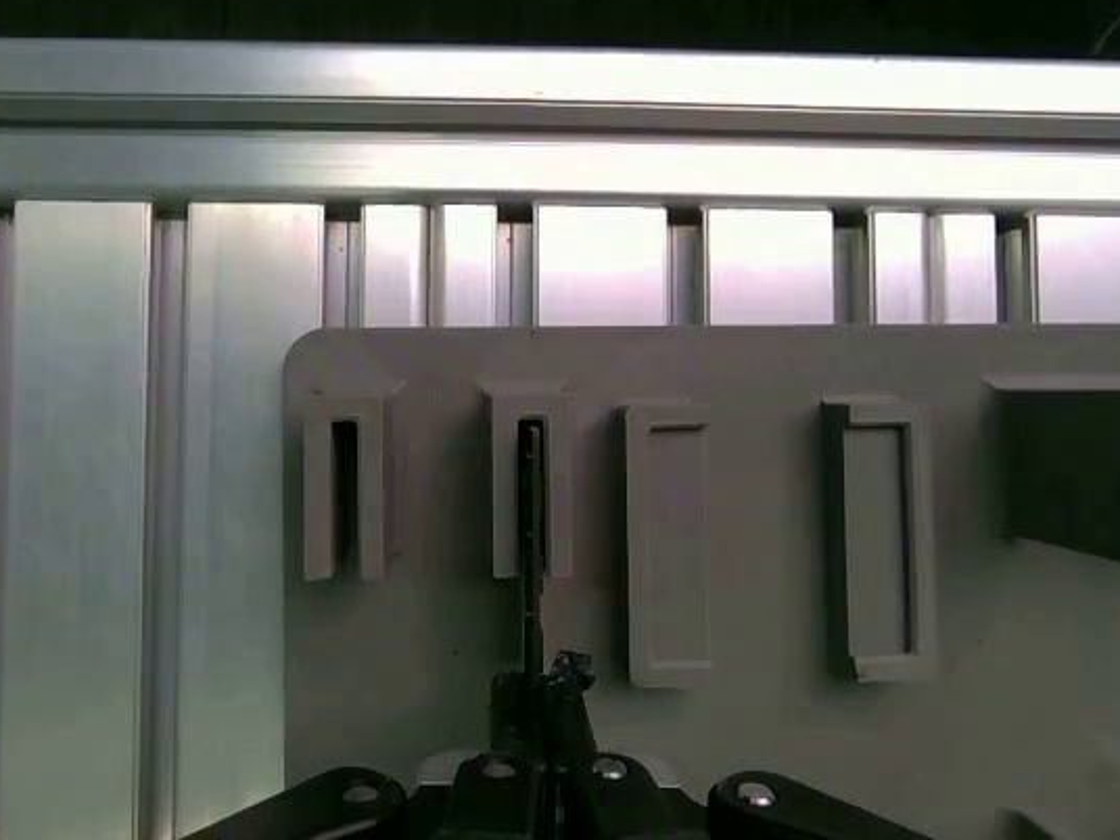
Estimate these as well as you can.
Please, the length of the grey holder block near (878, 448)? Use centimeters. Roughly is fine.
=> 6
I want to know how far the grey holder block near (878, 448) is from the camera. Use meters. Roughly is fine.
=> 0.18
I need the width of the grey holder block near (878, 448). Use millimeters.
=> 21
